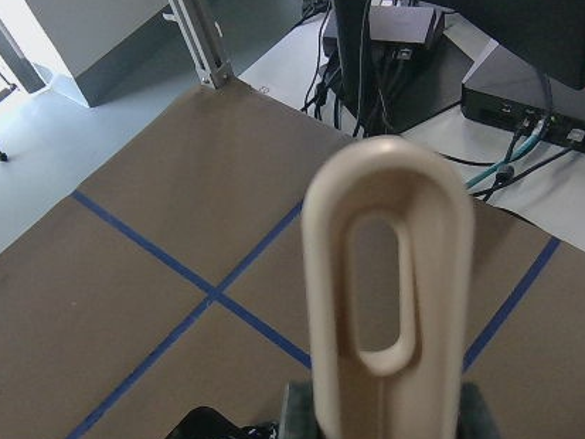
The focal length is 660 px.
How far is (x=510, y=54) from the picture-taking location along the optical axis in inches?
31.14

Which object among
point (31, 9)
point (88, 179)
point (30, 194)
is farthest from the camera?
point (30, 194)

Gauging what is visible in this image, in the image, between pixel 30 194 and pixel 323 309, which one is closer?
pixel 323 309

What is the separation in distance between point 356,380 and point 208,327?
0.508 m

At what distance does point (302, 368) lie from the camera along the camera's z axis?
59.0cm

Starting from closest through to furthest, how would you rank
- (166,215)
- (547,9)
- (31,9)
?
(547,9)
(166,215)
(31,9)

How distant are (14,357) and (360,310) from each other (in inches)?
14.58

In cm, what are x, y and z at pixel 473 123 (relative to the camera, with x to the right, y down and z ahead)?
(22.1, -11.7, 80.2)

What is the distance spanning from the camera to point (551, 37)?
59.6cm

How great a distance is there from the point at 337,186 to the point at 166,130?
0.708 metres

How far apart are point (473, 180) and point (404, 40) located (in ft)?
0.733

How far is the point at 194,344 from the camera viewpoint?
2.061 feet

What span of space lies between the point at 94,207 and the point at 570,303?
50.9 cm

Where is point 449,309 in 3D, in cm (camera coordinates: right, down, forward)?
(3.0, 1.7, 12.6)

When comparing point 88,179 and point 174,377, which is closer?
point 174,377

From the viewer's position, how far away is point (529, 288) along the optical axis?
58.7 cm

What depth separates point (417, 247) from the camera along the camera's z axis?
130mm

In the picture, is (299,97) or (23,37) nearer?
(299,97)

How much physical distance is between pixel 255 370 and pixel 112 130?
156.7 cm

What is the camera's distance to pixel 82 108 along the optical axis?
2.115 m

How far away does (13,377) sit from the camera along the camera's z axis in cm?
64.9

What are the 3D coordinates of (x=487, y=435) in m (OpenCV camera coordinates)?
(0.038, 0.042, 0.124)

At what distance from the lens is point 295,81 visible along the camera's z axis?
0.909 meters
